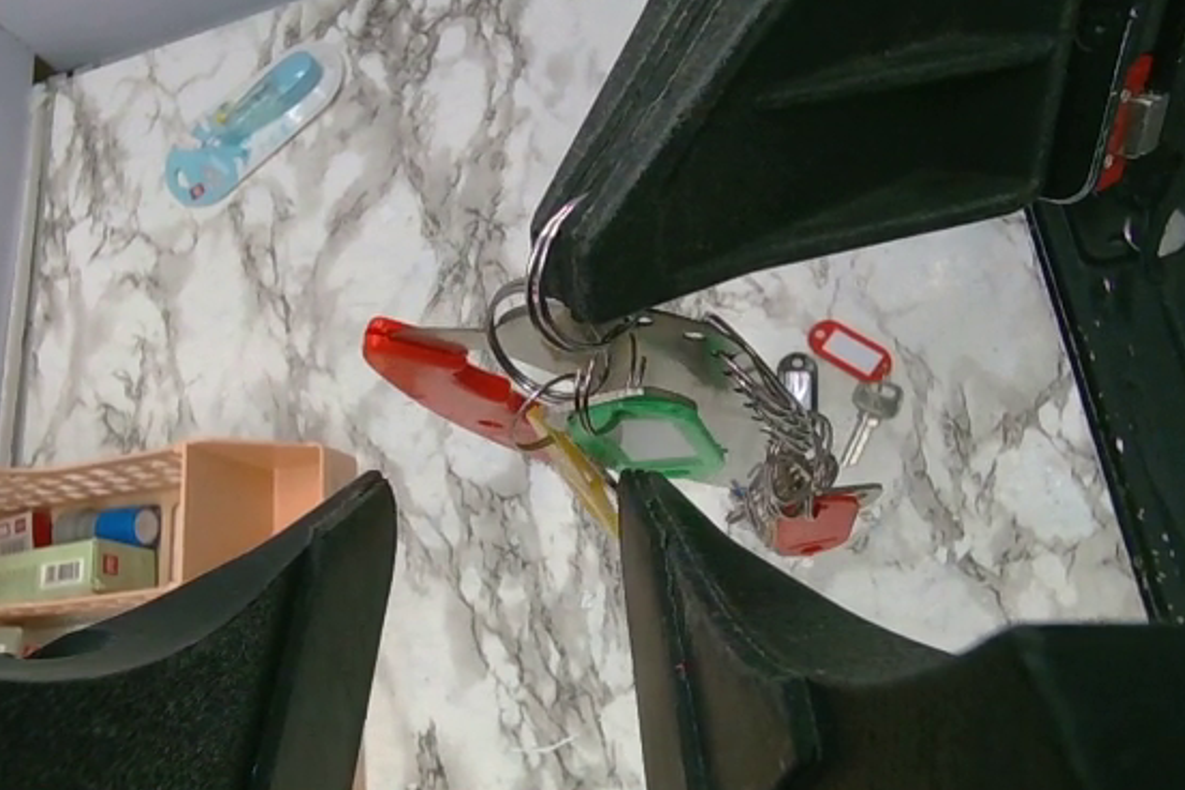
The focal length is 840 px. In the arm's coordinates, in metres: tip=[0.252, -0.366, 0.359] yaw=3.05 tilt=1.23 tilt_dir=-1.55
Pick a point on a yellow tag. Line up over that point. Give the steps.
Yellow tag: pixel (578, 471)
Going straight down, the gripper lands at: (720, 617)
Offset right in the image ≈ 0.008 m, after correcting for the viewing angle (in raw pixels, the point is left of the landing spot)
Offset up in the image ≈ 0.008 m
Image right, in the arm's axes = (cos(yaw), sin(yaw)) = (cos(3.05), sin(3.05)) = (-0.996, 0.091)
Image up, in the arm's axes = (-sin(yaw), cos(yaw)) = (-0.091, -0.996)
Move = offset right × image right + offset up × image up = 0.008 × (-0.996, 0.091) + 0.008 × (-0.091, -0.996) = (-0.009, -0.007) m
New position = tip + move = (0.252, -0.366) + (-0.009, -0.007) = (0.243, -0.373) m
Distance to move = √((-0.009)² + (-0.007)²) = 0.011 m
Lined up to begin with (within 0.02 m)? 0.011 < 0.02, so yes
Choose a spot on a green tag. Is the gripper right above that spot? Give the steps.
Green tag: pixel (651, 430)
Going straight down, the gripper lands at: (720, 617)
Offset right in the image ≈ 0.024 m, after correcting for the viewing angle (in raw pixels, the point is left of the landing spot)
Offset up in the image ≈ 0.013 m
Image right, in the arm's axes = (cos(yaw), sin(yaw)) = (cos(3.05), sin(3.05)) = (-0.996, 0.091)
Image up, in the arm's axes = (-sin(yaw), cos(yaw)) = (-0.091, -0.996)
Move = offset right × image right + offset up × image up = 0.024 × (-0.996, 0.091) + 0.013 × (-0.091, -0.996) = (-0.025, -0.011) m
New position = tip + move = (0.252, -0.366) + (-0.025, -0.011) = (0.227, -0.377) m
Distance to move = √((-0.025)² + (-0.011)²) = 0.027 m
Lined up (within 0.02 m)? 0.027 ≥ 0.02, so no
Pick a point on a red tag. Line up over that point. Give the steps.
Red tag: pixel (851, 353)
Going straight down, the gripper lands at: (720, 617)
Offset right in the image ≈ 0.082 m
Offset up in the image ≈ 0.141 m
Image right, in the arm's axes = (cos(yaw), sin(yaw)) = (cos(3.05), sin(3.05)) = (-0.996, 0.091)
Image up, in the arm's axes = (-sin(yaw), cos(yaw)) = (-0.091, -0.996)
Move = offset right × image right + offset up × image up = 0.082 × (-0.996, 0.091) + 0.141 × (-0.091, -0.996) = (-0.095, -0.133) m
New position = tip + move = (0.252, -0.366) + (-0.095, -0.133) = (0.157, -0.499) m
Distance to move = √((-0.095)² + (-0.133)²) = 0.163 m
Lined up to begin with (within 0.02 m)? 0.163 ≥ 0.02, so no
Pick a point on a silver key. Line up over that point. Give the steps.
Silver key: pixel (874, 398)
Going straight down, the gripper lands at: (720, 617)
Offset right in the image ≈ 0.092 m
Offset up in the image ≈ 0.114 m
Image right, in the arm's axes = (cos(yaw), sin(yaw)) = (cos(3.05), sin(3.05)) = (-0.996, 0.091)
Image up, in the arm's axes = (-sin(yaw), cos(yaw)) = (-0.091, -0.996)
Move = offset right × image right + offset up × image up = 0.092 × (-0.996, 0.091) + 0.114 × (-0.091, -0.996) = (-0.102, -0.105) m
New position = tip + move = (0.252, -0.366) + (-0.102, -0.105) = (0.150, -0.471) m
Distance to move = √((-0.102)² + (-0.105)²) = 0.146 m
Lined up to begin with (within 0.02 m)? 0.146 ≥ 0.02, so no
